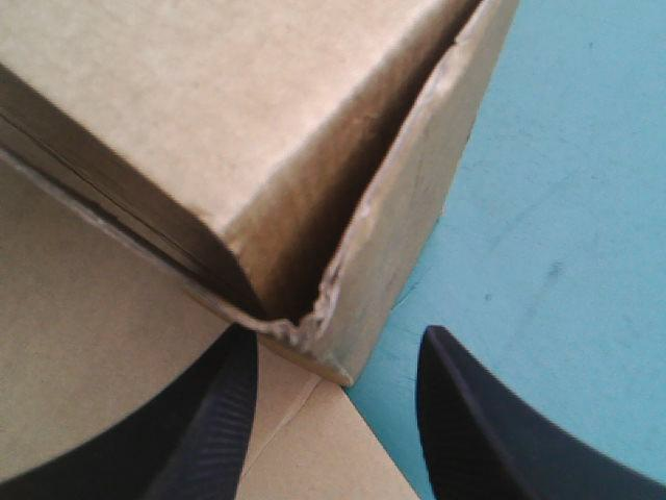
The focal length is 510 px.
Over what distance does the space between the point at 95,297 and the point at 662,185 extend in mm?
303

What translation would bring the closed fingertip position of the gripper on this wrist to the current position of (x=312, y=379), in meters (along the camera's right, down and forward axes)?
(-0.011, 0.042, 0.128)

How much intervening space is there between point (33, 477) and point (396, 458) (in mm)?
204

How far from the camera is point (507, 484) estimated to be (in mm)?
66

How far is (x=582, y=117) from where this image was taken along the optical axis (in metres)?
0.291

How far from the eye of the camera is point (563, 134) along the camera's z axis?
28.8 centimetres

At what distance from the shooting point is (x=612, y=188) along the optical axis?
27.6cm

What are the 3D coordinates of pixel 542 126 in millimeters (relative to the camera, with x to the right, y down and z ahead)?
(118, -56, 290)

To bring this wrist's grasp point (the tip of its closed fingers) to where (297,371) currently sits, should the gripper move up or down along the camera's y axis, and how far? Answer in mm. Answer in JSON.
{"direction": "down", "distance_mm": 39}

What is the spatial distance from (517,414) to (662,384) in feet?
0.684

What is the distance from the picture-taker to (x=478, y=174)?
282mm

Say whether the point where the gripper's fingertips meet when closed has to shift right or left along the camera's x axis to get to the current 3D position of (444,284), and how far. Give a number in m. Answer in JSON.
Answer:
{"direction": "right", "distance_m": 0.056}

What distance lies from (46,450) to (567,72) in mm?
339

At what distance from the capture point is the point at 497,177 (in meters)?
0.281

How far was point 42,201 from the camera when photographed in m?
0.286

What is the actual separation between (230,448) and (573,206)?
0.236 metres

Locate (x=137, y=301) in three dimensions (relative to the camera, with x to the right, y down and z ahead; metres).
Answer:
(-0.100, 0.039, 0.267)

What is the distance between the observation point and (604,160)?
0.281 m

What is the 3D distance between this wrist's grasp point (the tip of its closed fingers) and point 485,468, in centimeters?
5.2

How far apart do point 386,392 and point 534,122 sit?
0.554ft

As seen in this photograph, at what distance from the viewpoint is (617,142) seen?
285mm

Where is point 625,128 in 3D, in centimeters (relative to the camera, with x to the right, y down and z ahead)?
(16.3, -5.4, 28.7)
